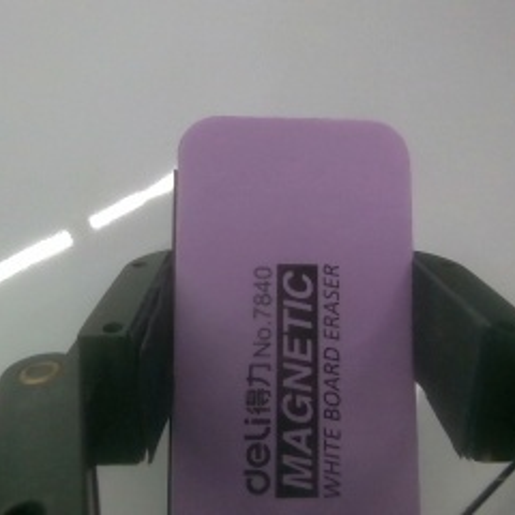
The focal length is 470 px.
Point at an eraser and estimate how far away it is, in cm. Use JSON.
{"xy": [292, 408], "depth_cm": 8.8}
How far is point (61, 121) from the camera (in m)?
0.16
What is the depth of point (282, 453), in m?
0.09
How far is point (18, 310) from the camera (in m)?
0.14
